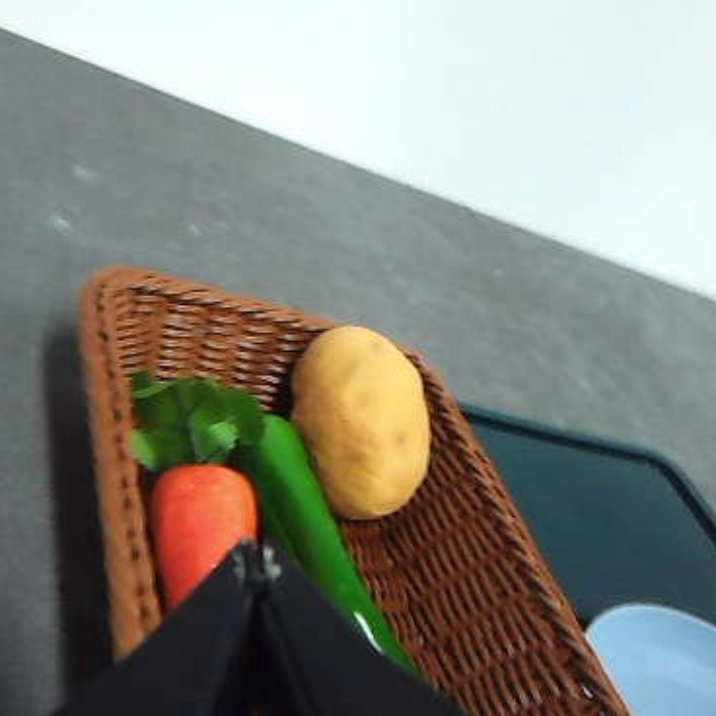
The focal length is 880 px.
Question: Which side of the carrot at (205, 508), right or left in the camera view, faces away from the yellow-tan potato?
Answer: left

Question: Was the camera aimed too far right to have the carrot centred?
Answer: yes

